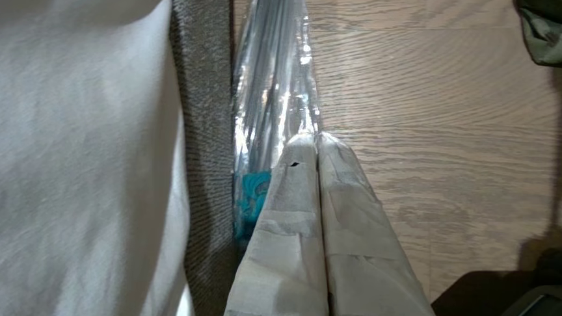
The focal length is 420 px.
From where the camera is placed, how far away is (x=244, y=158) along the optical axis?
1.713 feet

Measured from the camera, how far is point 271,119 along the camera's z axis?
53.5cm

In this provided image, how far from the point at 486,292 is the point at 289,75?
15.73 inches

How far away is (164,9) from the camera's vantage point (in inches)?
9.68

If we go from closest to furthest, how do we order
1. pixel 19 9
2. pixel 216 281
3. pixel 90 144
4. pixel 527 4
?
pixel 19 9 → pixel 90 144 → pixel 216 281 → pixel 527 4

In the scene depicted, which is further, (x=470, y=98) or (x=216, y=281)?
(x=470, y=98)

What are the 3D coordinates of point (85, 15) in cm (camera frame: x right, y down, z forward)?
(-7.6, -5.5, 16.4)

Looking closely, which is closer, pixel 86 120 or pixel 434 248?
pixel 86 120

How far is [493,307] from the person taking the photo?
576mm

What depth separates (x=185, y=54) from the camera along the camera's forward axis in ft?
0.95

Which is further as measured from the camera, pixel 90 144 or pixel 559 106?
pixel 559 106

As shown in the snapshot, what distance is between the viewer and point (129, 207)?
16.8 centimetres

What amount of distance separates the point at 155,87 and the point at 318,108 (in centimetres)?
39.1

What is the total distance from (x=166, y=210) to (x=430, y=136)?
45.4 centimetres

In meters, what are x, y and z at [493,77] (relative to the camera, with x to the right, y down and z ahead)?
(0.288, -0.110, 0.581)

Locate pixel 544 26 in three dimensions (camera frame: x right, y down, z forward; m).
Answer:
(0.345, -0.172, 0.560)

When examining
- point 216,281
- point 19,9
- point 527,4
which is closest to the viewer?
point 19,9

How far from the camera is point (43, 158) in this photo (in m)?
0.12

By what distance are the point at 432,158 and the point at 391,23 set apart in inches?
7.70

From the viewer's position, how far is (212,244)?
0.35m

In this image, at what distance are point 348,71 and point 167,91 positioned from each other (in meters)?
0.40

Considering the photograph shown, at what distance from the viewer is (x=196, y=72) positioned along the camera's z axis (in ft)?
1.02

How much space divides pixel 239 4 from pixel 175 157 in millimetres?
423
